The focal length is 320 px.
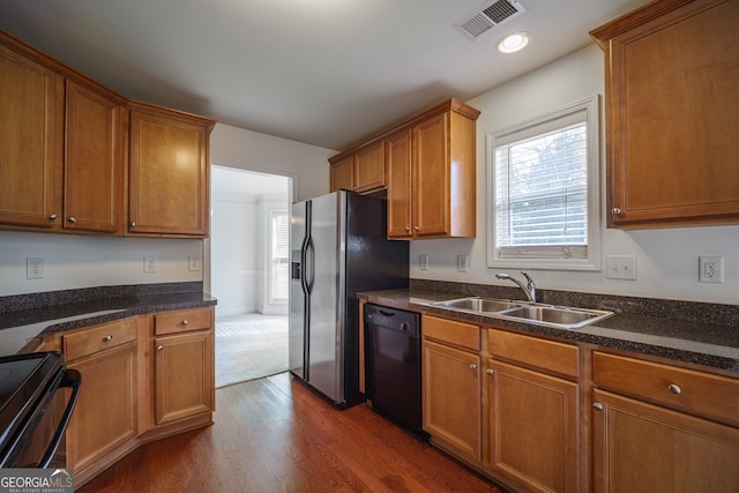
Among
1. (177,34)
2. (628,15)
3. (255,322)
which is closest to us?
(628,15)

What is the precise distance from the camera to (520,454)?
1.53 metres

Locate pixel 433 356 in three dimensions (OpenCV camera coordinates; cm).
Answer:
(39, 67, 194)

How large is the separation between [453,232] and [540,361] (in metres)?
1.05

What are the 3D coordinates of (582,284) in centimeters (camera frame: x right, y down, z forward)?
(125, 22, 187)

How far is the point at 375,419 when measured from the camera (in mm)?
2357

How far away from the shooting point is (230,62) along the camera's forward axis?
1.99m

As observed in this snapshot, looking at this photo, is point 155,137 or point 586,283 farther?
point 155,137

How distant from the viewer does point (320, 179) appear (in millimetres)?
3512

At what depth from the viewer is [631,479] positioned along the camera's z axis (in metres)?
1.20

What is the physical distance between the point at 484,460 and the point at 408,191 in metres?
1.80

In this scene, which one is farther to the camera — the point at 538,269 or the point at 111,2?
the point at 538,269

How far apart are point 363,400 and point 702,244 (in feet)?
7.66

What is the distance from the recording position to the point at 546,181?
6.75 ft

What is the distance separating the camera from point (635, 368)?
117cm

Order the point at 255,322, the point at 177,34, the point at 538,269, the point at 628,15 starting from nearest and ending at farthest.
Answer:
the point at 628,15, the point at 177,34, the point at 538,269, the point at 255,322

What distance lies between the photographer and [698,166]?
4.16ft

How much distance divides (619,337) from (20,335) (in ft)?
7.84

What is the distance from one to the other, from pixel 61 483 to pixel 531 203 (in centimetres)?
250

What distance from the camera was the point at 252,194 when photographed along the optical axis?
6.13 metres

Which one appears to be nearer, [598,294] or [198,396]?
[598,294]

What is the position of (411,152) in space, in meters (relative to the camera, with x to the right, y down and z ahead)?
(0.33, -0.73, 2.50)

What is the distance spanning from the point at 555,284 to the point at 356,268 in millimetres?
1392
